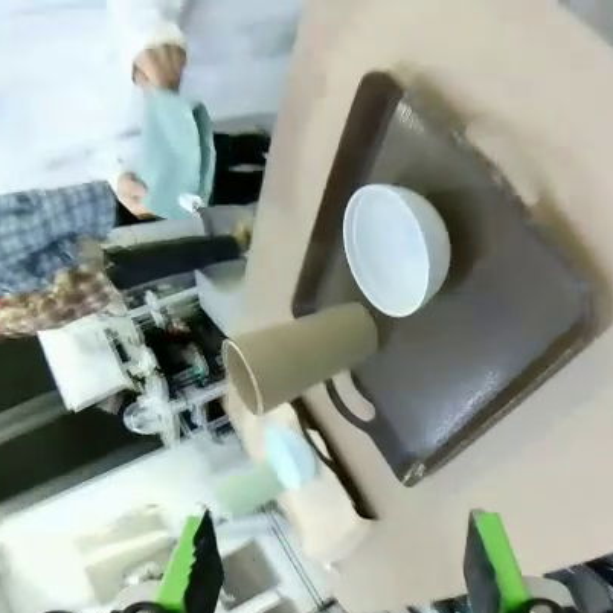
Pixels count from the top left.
* **the tan cup at (296, 354) / the white bowl at (394, 249) distance:** 14.5 centimetres
* **object width the tan cup at (296, 354):** 7.2 centimetres
* **depth at the dark tray at (508, 345):** 45.5 centimetres
